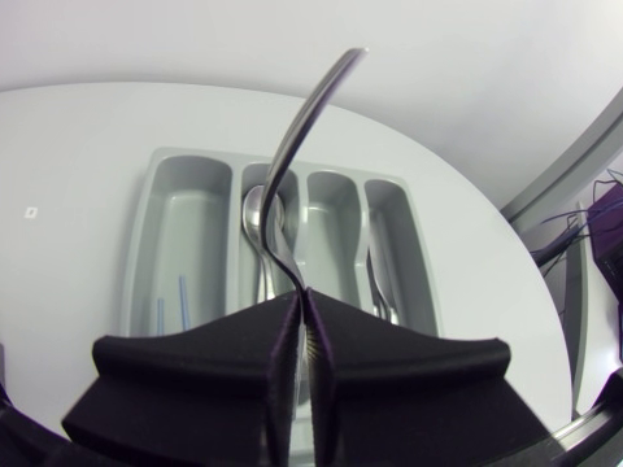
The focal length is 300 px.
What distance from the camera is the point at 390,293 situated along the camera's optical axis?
0.319 meters

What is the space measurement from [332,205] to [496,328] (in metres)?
0.294

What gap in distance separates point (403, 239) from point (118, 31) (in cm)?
51.1

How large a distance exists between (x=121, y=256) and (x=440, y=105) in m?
0.600

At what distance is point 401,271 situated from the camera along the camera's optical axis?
0.324 meters

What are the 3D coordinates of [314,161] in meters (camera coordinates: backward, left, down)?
(-0.394, -0.005, -0.098)

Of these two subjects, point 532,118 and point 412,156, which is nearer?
point 412,156

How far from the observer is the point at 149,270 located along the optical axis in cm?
23.8

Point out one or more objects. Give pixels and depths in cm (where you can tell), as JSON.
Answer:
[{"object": "grey drawer organizer", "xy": [151, 170], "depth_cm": 24.4}, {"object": "thin blue stick", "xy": [161, 315], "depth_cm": 23.8}, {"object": "spoon", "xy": [255, 221]}]

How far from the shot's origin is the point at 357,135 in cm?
45.3

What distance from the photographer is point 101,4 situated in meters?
0.249

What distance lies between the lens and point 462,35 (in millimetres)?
374

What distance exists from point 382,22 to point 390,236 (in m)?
0.330

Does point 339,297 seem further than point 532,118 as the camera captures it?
No

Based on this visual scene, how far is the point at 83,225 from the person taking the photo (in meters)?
0.249

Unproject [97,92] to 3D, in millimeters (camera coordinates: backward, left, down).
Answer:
(-339, 341, -220)

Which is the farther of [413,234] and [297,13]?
[297,13]

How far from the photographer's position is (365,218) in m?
0.301
